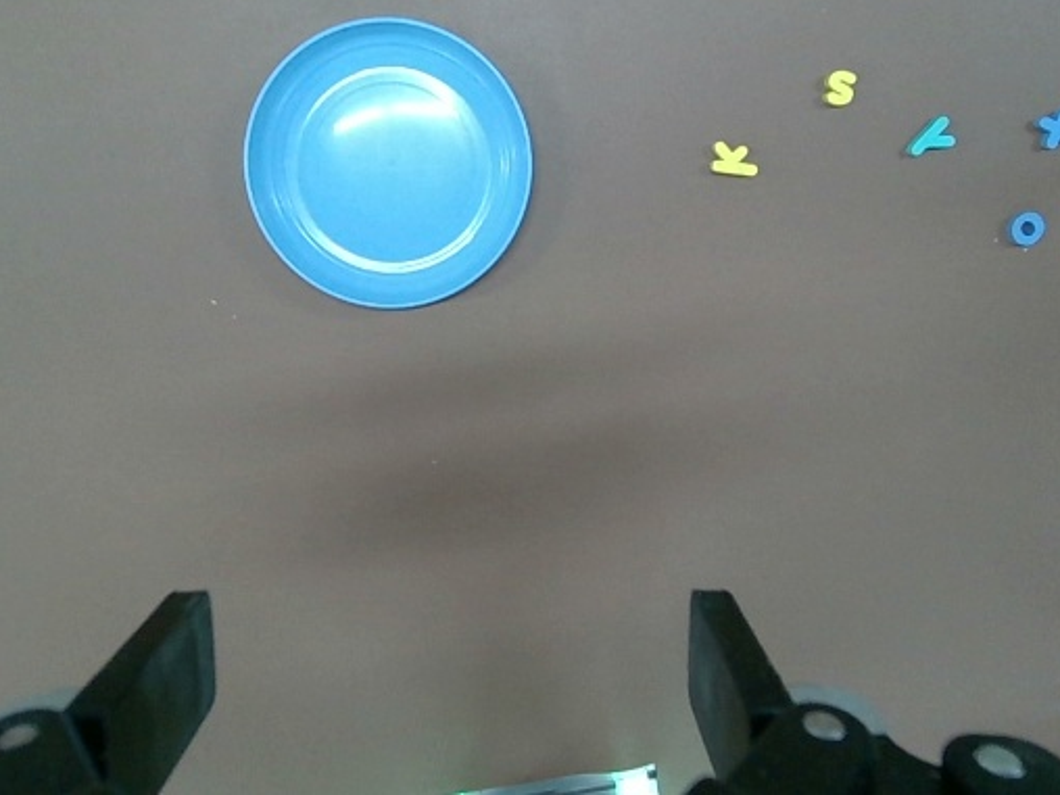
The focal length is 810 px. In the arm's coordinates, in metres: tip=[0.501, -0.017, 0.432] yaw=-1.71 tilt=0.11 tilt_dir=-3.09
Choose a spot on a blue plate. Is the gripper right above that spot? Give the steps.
Blue plate: at (389, 142)
Going straight down, the gripper lands at: (477, 277)
Error right in the picture ≈ -0.060 m
Error up in the picture ≈ 0.095 m
Picture right, in the arm's axes = (cos(yaw), sin(yaw)) = (cos(-1.71), sin(-1.71)) = (-0.139, -0.990)
Picture up, in the arm's axes = (-sin(yaw), cos(yaw)) = (0.990, -0.139)
Move = error right * picture right + error up * picture up = -0.060 * (-0.139, -0.990) + 0.095 * (0.990, -0.139) = (0.102, 0.046) m
New position = tip + move = (0.501, -0.017) + (0.102, 0.046) = (0.603, 0.029) m
Distance to move = sqrt(0.102^2 + 0.046^2) = 0.112 m
Lined up (within 0.02 m)? 0.112 >= 0.02, so no
